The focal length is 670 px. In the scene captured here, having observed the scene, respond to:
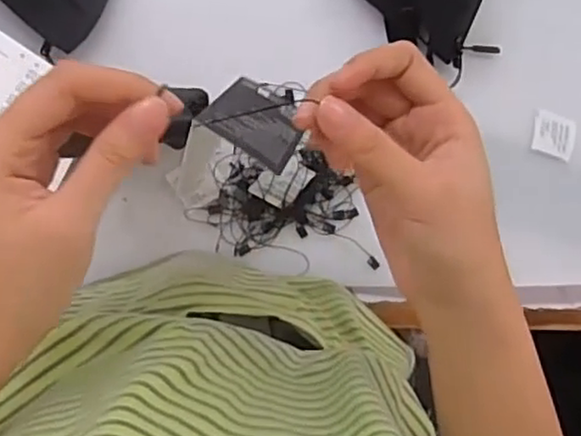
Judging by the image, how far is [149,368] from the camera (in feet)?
0.997

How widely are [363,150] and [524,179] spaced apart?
36.5cm

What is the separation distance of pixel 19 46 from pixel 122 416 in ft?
1.160

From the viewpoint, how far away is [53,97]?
0.812 ft

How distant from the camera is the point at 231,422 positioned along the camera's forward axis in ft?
1.020

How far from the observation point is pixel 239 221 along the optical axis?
57.2 centimetres

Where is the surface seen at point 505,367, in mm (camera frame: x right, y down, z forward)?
(97, 65, 315)

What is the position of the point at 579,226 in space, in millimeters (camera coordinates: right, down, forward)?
(258, 5, 603)

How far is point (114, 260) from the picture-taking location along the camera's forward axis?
57.5cm

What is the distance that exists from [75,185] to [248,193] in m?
0.316

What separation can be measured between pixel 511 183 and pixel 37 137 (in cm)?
45.3

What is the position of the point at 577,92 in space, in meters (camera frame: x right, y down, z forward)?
(0.265, -0.117, 0.603)

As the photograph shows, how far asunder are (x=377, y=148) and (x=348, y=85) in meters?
0.030

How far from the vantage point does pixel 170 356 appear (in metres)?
0.317

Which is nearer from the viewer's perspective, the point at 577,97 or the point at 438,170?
the point at 438,170

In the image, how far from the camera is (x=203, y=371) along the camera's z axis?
12.80 inches

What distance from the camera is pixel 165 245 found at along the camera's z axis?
22.34 inches

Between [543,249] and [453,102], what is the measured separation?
344mm

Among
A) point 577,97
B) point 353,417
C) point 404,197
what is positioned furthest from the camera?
point 577,97

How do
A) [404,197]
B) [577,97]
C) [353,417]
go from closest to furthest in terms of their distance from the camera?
1. [404,197]
2. [353,417]
3. [577,97]

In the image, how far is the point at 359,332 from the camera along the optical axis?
0.504 m

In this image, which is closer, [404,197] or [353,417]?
[404,197]
